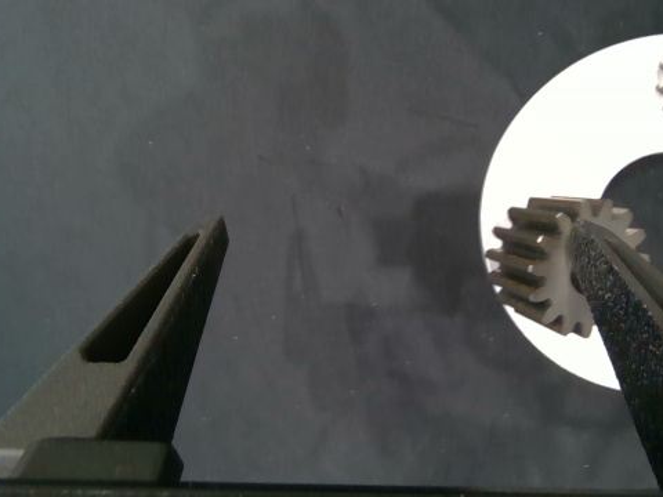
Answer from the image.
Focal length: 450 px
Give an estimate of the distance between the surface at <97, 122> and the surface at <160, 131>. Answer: 3.2 centimetres
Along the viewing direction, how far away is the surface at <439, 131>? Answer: 18.4 centimetres
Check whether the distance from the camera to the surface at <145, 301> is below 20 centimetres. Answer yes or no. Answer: yes
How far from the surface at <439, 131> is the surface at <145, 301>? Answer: 13.5 centimetres
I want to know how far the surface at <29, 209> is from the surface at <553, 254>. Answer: 22.9 centimetres
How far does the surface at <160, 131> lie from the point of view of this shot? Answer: 20.6 centimetres
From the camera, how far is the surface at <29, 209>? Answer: 22.1 centimetres
